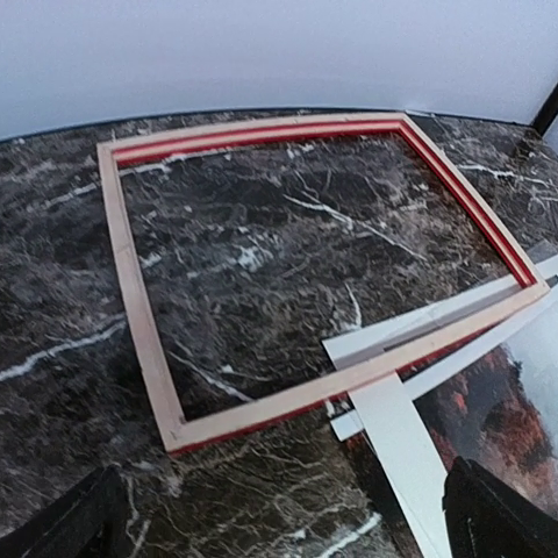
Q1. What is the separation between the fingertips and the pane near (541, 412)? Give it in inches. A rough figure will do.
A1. 14 in

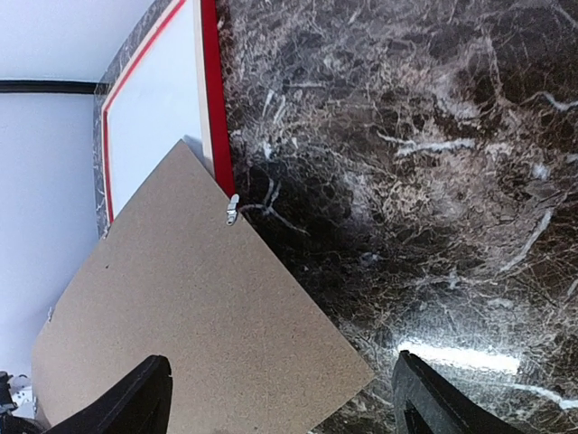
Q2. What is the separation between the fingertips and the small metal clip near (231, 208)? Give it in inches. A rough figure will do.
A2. 6 in

